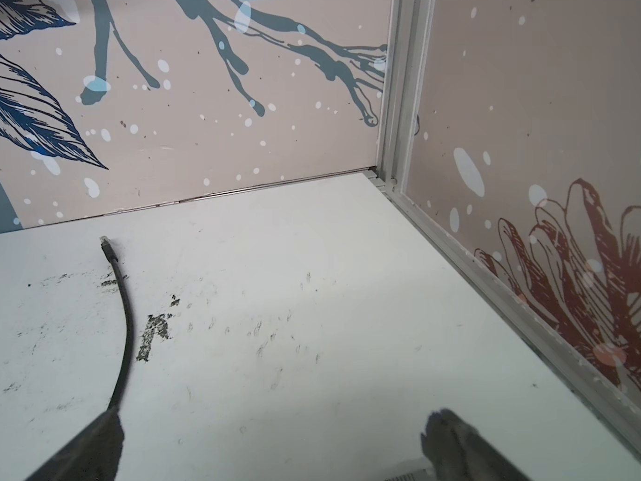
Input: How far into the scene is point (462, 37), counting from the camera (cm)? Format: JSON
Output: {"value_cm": 36.7}
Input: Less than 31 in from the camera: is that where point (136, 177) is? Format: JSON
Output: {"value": true}
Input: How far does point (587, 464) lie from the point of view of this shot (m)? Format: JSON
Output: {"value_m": 0.194}
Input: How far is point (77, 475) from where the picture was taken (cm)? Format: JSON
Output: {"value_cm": 6.6}
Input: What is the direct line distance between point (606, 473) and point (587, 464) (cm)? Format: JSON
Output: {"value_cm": 0.8}
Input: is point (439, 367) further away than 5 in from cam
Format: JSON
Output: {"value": true}
